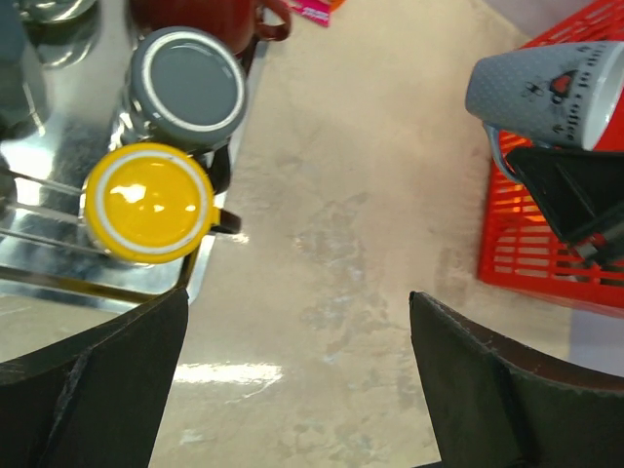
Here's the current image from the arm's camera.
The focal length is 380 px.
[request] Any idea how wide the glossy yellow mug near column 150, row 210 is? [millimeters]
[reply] I'd put it at 85 mm.
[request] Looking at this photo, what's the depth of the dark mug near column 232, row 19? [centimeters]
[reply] Roughly 30.7 cm.
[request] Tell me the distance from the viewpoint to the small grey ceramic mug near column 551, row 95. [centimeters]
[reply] I'd say 24.3 cm.
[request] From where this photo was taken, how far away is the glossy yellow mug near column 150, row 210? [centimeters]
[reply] I'd estimate 25.1 cm.
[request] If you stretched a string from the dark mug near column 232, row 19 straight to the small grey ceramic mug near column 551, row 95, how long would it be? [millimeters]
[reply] About 245 mm.
